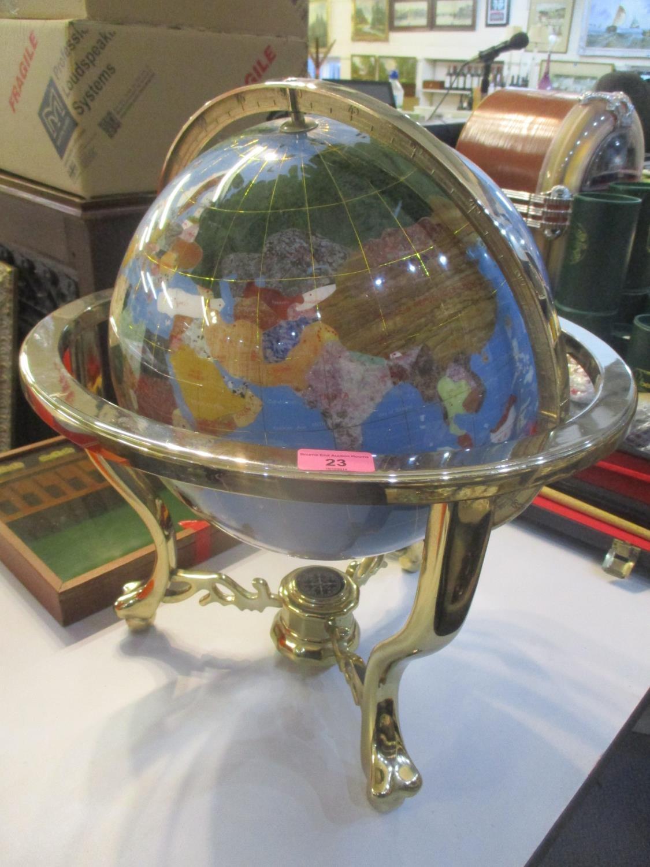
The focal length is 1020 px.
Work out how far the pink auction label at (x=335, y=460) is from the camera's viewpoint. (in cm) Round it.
64 cm
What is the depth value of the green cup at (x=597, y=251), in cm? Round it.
117 cm
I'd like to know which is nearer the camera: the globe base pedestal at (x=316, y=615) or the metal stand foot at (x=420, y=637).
The metal stand foot
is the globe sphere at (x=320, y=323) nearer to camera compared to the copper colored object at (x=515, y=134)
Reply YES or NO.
YES
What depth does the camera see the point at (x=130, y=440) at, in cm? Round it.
67 cm
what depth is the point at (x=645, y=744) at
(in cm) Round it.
131 cm
